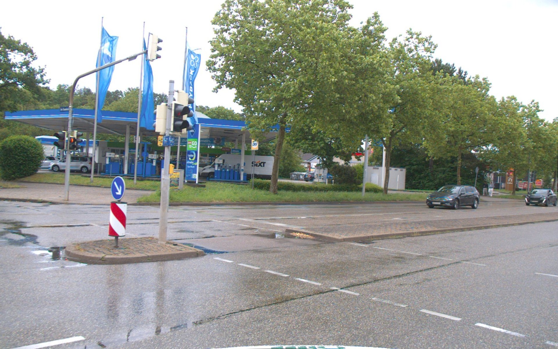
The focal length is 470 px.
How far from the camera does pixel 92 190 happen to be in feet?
83.6

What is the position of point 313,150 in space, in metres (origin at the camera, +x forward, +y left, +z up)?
(58.40, -3.73, 2.51)

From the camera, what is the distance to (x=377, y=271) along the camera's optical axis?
801 cm

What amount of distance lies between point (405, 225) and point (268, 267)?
8.51m

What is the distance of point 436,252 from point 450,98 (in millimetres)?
35362

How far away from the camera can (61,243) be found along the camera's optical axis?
9.24 metres

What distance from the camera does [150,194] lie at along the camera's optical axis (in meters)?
24.3

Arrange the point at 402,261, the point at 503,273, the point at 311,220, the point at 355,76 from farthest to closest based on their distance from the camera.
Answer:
the point at 355,76
the point at 311,220
the point at 402,261
the point at 503,273

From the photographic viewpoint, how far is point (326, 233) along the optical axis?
40.1 ft

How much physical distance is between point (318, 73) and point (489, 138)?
28.0 metres

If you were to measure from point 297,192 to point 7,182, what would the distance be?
56.2 ft

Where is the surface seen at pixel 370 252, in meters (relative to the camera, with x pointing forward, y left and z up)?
(10.08, -1.87, -1.64)

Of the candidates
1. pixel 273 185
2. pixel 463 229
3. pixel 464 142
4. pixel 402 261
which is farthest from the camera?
pixel 464 142

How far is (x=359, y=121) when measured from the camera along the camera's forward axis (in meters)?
26.3

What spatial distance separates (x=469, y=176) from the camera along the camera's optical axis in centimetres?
5992

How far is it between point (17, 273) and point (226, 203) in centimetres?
1720

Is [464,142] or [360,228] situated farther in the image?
[464,142]

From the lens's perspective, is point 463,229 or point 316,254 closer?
point 316,254

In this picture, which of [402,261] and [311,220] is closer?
[402,261]

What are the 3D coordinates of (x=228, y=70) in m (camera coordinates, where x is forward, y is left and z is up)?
(26.66, 3.12, 5.49)

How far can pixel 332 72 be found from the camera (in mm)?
22265

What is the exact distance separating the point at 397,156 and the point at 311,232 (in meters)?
55.6

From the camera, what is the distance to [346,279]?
24.1 feet
